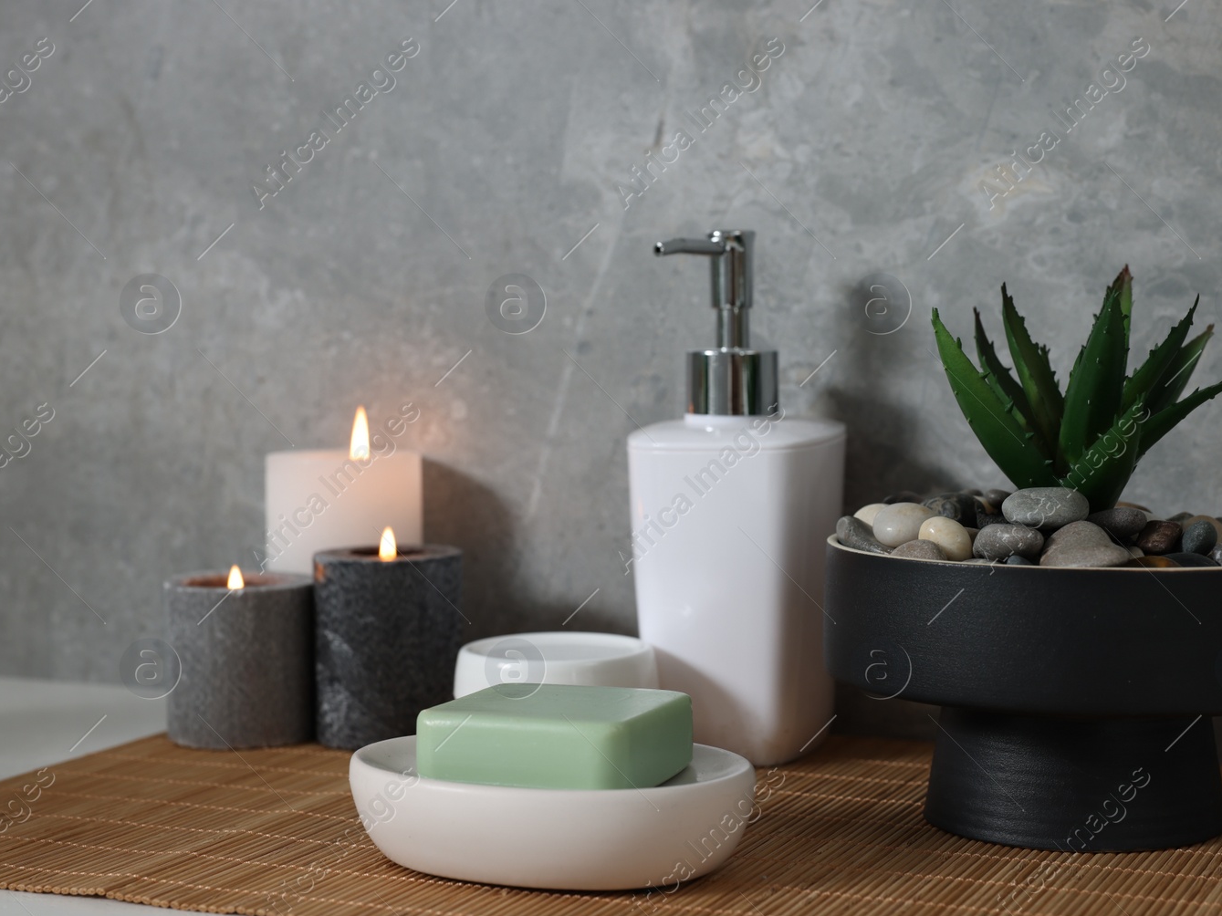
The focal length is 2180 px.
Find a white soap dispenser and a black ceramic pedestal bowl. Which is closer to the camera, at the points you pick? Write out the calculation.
White soap dispenser: at (736, 533), depth: about 79.9 cm
Black ceramic pedestal bowl: at (1084, 685), depth: about 66.4 cm
Comparison: 66.4 < 79.9
Closer to the camera: black ceramic pedestal bowl
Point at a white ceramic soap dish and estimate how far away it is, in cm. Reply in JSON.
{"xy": [552, 825], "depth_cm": 63.3}
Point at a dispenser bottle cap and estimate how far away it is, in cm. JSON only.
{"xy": [734, 353], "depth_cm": 81.8}
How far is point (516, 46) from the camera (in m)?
0.891
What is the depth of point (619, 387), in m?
0.887
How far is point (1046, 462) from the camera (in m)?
0.720
